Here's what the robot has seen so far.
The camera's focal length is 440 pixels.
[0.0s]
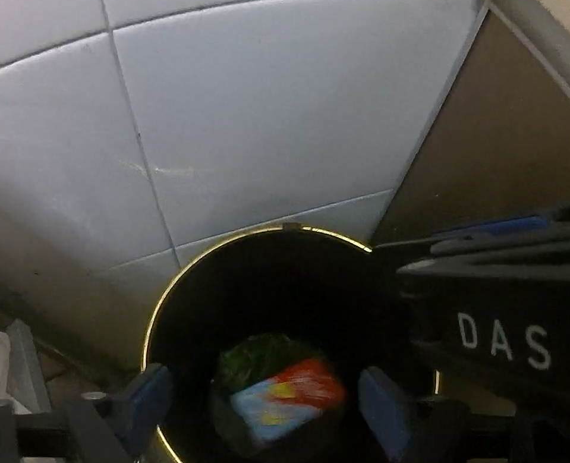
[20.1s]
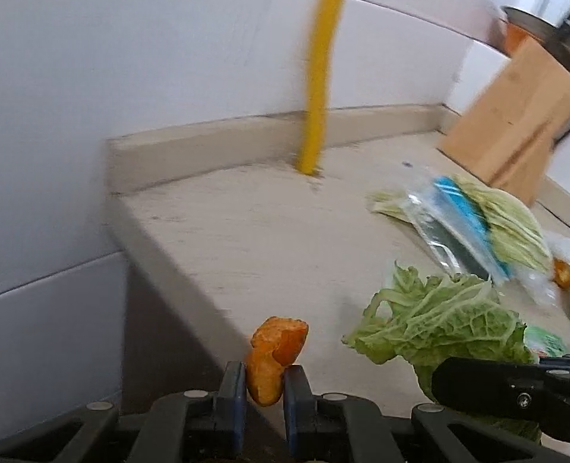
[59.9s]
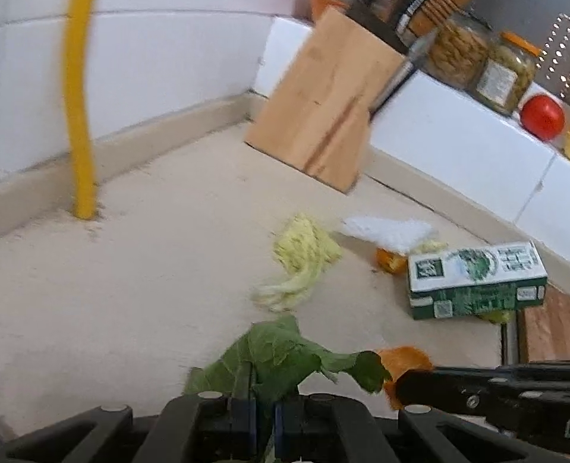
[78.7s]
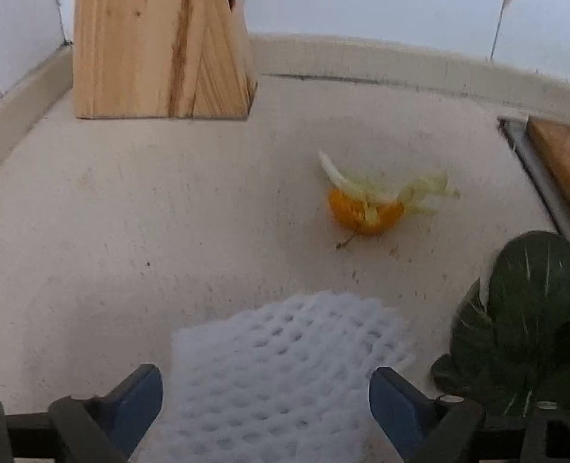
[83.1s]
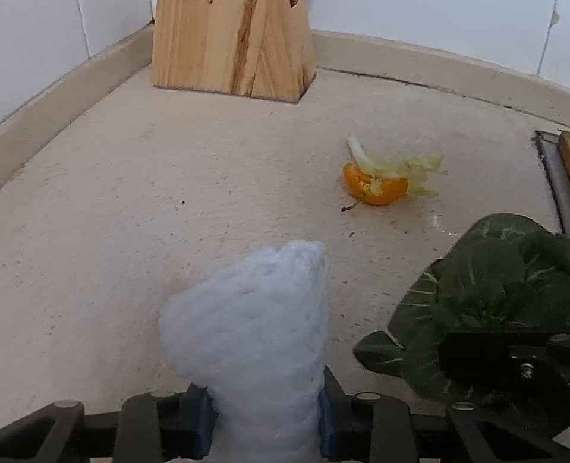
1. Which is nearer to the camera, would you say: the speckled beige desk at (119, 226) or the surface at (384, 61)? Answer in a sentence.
Measured from the camera, the closer of the speckled beige desk at (119, 226) and the surface at (384, 61) is the speckled beige desk at (119, 226).
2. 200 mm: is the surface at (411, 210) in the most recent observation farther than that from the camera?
yep
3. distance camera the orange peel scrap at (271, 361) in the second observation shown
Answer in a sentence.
The photo places the orange peel scrap at (271, 361) in the second observation shown at a depth of 150 mm.
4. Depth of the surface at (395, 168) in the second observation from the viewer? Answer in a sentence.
The camera sees the surface at (395, 168) in the second observation at a depth of 509 mm.
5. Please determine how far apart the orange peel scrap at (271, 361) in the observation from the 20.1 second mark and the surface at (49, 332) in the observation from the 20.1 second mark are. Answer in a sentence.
The orange peel scrap at (271, 361) in the observation from the 20.1 second mark and the surface at (49, 332) in the observation from the 20.1 second mark are 310 mm apart.
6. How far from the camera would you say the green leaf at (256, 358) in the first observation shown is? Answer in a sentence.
Relative to the camera, the green leaf at (256, 358) in the first observation shown sits at a depth of 509 mm.
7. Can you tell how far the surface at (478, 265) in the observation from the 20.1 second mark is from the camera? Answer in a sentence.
The distance from the camera to the surface at (478, 265) in the observation from the 20.1 second mark comes out to 370 mm.
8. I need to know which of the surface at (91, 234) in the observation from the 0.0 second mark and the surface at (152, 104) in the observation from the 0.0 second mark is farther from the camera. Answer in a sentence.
When the surface at (91, 234) in the observation from the 0.0 second mark and the surface at (152, 104) in the observation from the 0.0 second mark are compared by camera distance, the farther is the surface at (91, 234) in the observation from the 0.0 second mark.
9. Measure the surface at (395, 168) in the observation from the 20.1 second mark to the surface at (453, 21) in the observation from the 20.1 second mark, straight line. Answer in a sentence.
The actual distance between the surface at (395, 168) in the observation from the 20.1 second mark and the surface at (453, 21) in the observation from the 20.1 second mark is close to 253 mm.
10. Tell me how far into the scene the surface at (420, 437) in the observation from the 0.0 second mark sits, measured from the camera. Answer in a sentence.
The surface at (420, 437) in the observation from the 0.0 second mark is at a depth of 79 mm.
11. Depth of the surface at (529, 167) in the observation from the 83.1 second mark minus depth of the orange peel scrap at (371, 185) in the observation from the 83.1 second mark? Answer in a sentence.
Relative to the camera, the surface at (529, 167) in the observation from the 83.1 second mark is deeper than the orange peel scrap at (371, 185) in the observation from the 83.1 second mark by 61 mm.
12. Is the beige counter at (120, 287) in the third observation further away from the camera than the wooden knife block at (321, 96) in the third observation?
nope
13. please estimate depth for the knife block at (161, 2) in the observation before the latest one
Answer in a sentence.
The distance between the lens and the knife block at (161, 2) in the observation before the latest one is 283 mm.
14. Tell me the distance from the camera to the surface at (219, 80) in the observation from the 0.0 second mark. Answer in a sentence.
The estimated depth of the surface at (219, 80) in the observation from the 0.0 second mark from the camera is 251 mm.
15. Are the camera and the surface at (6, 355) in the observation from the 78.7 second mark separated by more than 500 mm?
nope
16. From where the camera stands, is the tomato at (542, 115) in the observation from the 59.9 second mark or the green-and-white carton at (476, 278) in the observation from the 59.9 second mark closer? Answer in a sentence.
Of the tomato at (542, 115) in the observation from the 59.9 second mark and the green-and-white carton at (476, 278) in the observation from the 59.9 second mark, the lower depth value goes to the green-and-white carton.
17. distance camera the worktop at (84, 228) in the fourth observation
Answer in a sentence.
The worktop at (84, 228) in the fourth observation lies at roughly 257 mm from the camera.
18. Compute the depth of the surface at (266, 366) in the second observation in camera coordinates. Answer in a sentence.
The camera sees the surface at (266, 366) in the second observation at a depth of 148 mm.
